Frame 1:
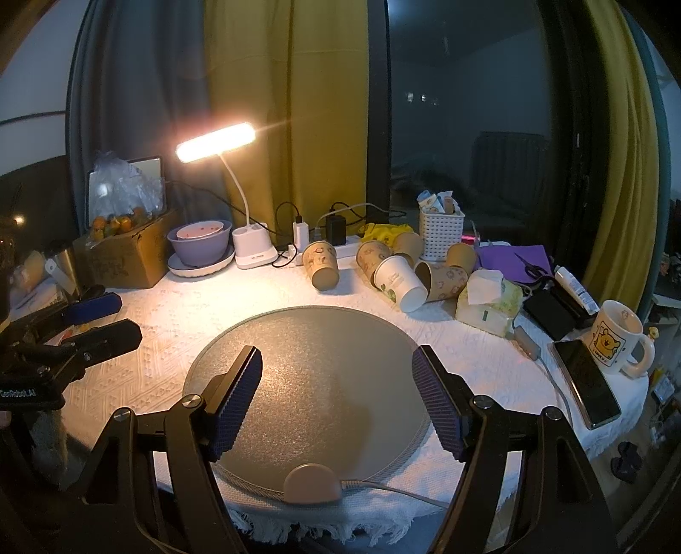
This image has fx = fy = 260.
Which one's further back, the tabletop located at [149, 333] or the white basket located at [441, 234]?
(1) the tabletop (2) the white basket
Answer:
2
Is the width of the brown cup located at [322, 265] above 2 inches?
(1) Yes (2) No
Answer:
1
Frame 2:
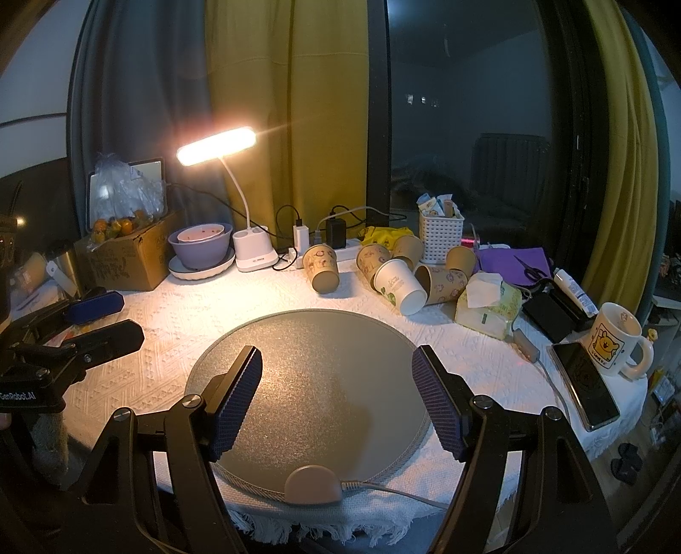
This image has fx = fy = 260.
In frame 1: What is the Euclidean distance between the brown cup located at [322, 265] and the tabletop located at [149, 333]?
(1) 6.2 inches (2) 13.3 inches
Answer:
2
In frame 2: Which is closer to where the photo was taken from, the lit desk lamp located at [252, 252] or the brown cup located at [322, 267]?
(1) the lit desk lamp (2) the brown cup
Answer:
2
